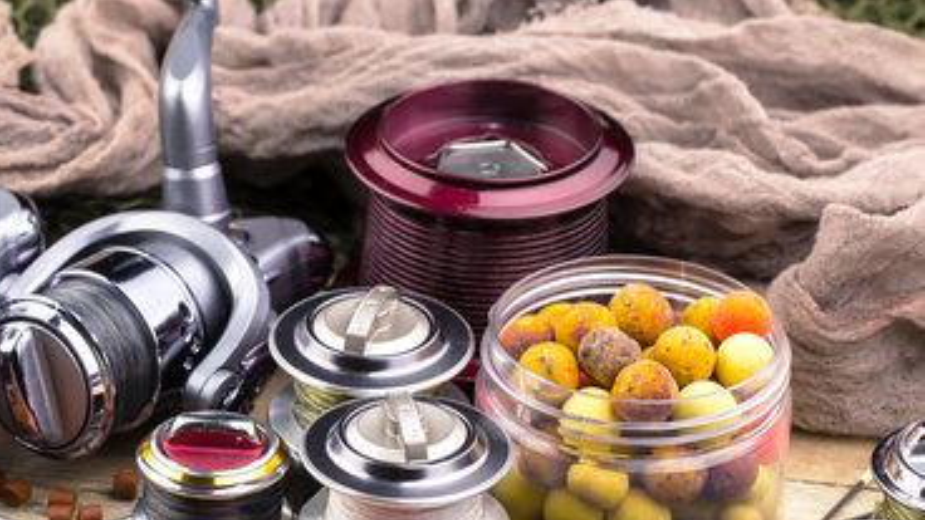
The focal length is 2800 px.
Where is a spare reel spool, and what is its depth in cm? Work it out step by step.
Position in the image: (483, 187)
Edge pixels: (368, 217), (632, 149)
Span in the image = √((632 - 368)² + (217 - 149)²) = 273 px
Actual span ≈ 7.2 cm
Depth = focal length · actual span / span in the image = 2800 · 7.2 / 273 = 73.8 cm
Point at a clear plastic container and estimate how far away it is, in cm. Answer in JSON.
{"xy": [634, 460], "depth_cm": 66.7}
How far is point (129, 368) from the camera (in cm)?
70.0
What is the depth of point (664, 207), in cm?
76.6
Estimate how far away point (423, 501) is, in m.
0.641
